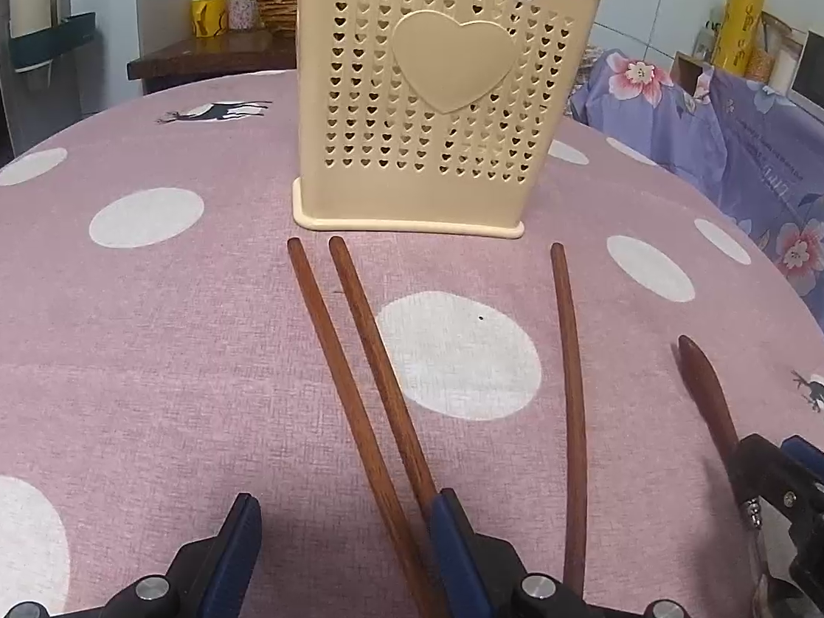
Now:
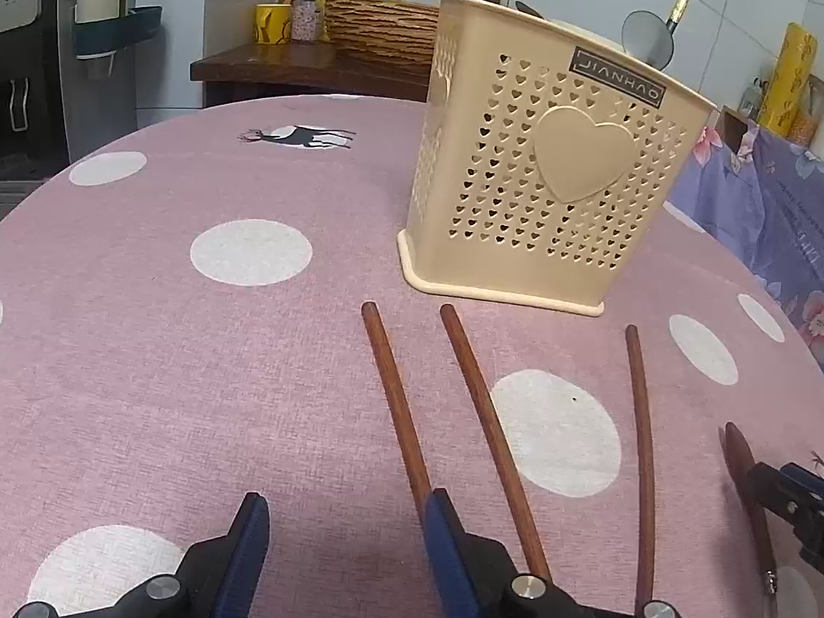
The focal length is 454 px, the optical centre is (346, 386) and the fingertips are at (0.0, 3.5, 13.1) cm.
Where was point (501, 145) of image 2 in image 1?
[359, 61]
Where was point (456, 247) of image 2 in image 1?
[337, 178]
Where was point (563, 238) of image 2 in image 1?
[454, 152]
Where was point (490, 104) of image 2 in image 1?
[337, 22]
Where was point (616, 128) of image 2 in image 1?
[486, 26]
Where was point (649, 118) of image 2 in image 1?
[523, 10]
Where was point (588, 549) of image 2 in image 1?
[497, 479]
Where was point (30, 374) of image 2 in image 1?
out of view
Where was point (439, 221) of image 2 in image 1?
[313, 152]
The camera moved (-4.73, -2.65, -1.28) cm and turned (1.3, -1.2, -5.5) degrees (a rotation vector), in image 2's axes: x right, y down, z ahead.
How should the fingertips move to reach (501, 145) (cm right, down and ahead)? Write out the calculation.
Same point in image 1: (359, 61)
Lens distortion: too large to triangulate
Depth ≈ 17.5 cm
Right of the camera ≈ 7.0 cm
Down from the camera ≈ -10.9 cm
Offset = (right, down, depth) - fingertips = (7.0, -10.9, 17.5) - (0.0, 3.5, 13.1) = (7.0, -14.4, 4.4) cm
Between the fingers? no
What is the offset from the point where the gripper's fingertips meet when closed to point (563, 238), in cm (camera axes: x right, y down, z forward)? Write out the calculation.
Same point in image 1: (454, 152)
Lens distortion: too large to triangulate
Depth ≈ 21.4 cm
Right of the camera ≈ 11.6 cm
Down from the camera ≈ -7.9 cm
Offset = (right, down, depth) - fingertips = (11.6, -7.9, 21.4) - (0.0, 3.5, 13.1) = (11.6, -11.4, 8.3) cm
Between the fingers? no
